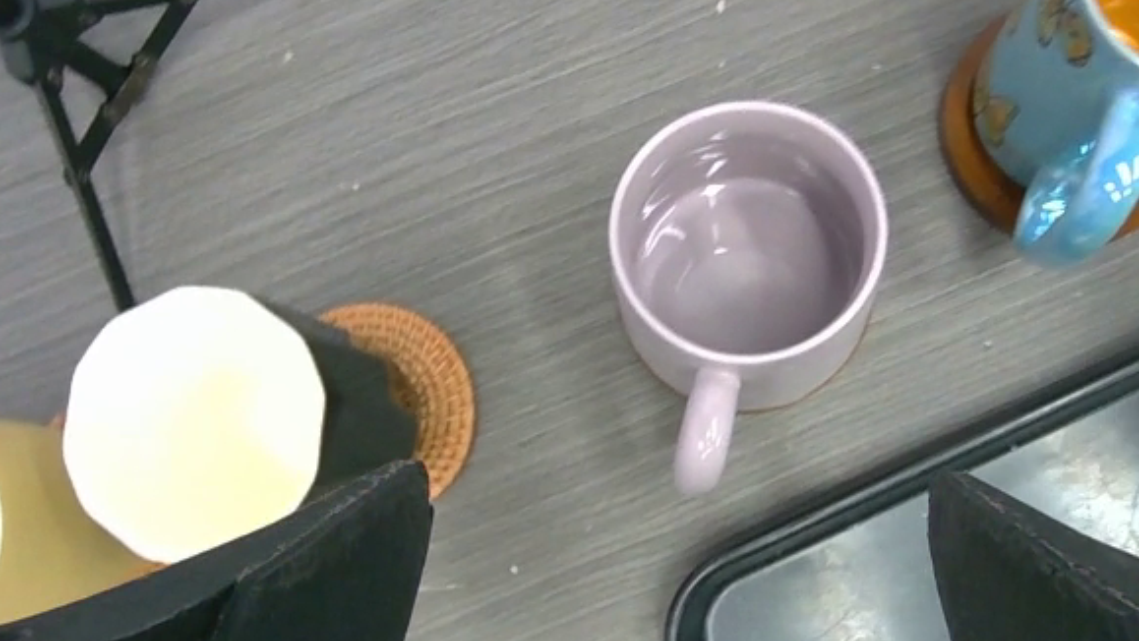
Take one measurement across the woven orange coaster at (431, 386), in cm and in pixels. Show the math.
Physical size ≈ 8.0 cm
Edges: (371, 303), (465, 457)
Size in pixels = √((465 − 371)² + (457 − 303)²) = 180 px
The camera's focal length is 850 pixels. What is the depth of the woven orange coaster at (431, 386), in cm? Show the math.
Depth = focal length × physical size / size in pixels = 850 × 8.0 / 180 = 37.8 cm
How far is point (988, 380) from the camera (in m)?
0.363
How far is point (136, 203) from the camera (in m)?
0.389
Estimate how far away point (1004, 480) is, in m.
0.357
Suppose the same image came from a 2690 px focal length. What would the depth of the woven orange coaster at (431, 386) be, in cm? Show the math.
Depth = focal length × physical size / size in pixels = 2690 × 8.0 / 180 = 119.6 cm
